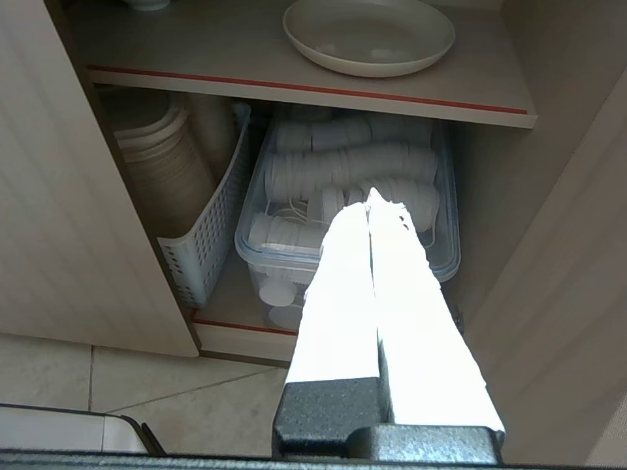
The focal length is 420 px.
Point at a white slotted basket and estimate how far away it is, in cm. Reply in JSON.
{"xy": [196, 252], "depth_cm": 63.5}
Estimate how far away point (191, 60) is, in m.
0.464
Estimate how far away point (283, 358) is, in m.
0.712
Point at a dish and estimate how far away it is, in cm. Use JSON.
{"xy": [368, 38], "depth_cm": 51.7}
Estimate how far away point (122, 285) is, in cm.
54.6
